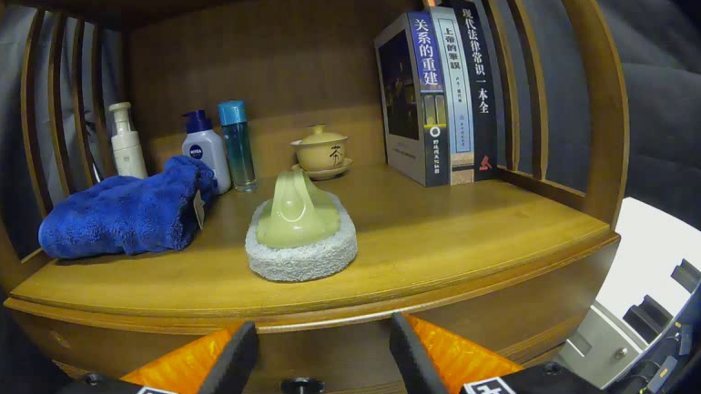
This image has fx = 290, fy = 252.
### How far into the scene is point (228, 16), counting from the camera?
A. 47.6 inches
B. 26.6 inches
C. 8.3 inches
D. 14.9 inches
D

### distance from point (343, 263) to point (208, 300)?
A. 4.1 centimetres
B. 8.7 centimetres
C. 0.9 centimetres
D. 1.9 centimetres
B

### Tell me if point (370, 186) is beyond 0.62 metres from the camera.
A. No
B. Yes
A

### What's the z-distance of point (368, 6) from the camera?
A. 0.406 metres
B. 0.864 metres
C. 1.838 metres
A

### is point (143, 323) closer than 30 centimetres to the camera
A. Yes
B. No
A

